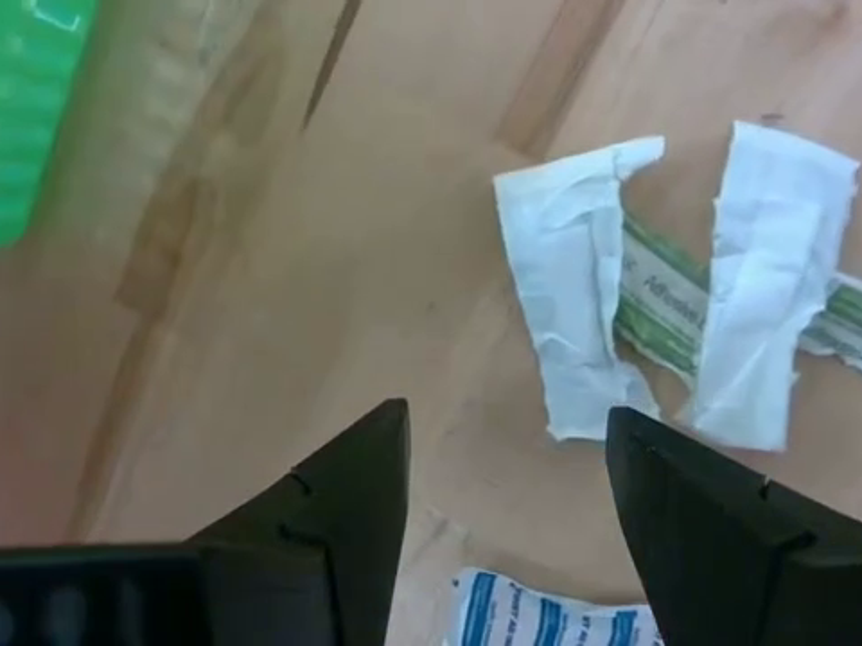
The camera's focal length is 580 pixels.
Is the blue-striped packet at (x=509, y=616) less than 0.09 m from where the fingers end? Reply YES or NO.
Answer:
YES
